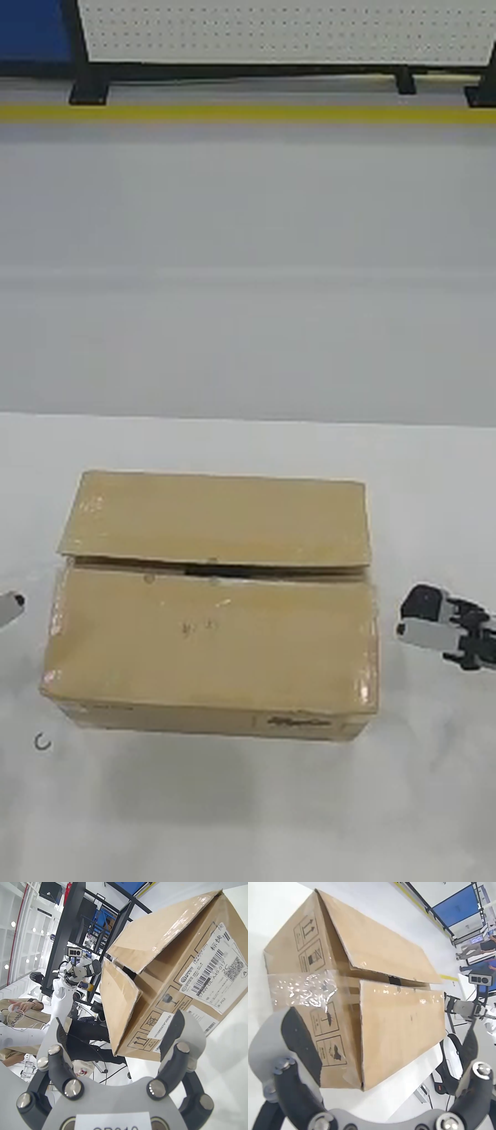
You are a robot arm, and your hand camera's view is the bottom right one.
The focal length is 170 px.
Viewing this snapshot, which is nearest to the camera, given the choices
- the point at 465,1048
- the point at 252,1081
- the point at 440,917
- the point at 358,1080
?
the point at 465,1048

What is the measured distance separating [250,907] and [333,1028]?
28.5 cm

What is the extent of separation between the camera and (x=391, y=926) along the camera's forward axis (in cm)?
228.3

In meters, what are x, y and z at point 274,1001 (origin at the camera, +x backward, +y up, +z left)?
(-0.284, 0.007, 0.156)

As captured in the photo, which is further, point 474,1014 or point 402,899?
point 402,899

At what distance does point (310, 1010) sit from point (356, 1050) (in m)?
0.083

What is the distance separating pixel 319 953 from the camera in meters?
0.209

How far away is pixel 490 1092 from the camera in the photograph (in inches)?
2.65

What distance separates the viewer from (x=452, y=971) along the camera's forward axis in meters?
4.308

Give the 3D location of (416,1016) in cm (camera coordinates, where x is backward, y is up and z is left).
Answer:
(-29.1, -1.8, -7.6)

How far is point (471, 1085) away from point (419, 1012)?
240mm

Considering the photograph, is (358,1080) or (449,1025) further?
(449,1025)

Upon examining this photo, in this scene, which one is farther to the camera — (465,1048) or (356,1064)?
(356,1064)

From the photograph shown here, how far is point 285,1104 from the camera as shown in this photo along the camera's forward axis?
69 mm

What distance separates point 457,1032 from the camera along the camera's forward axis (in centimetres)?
304.8

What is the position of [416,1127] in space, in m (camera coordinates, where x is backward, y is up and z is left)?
(-0.055, -0.041, -0.015)

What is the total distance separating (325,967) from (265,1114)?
15.6 centimetres

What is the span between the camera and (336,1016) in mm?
195

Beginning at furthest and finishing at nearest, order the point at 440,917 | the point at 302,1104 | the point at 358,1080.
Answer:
1. the point at 440,917
2. the point at 358,1080
3. the point at 302,1104

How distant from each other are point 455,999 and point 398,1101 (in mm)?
335

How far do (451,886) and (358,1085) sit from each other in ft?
13.540

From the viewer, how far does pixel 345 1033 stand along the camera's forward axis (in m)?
0.188

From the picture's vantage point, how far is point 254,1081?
250 mm
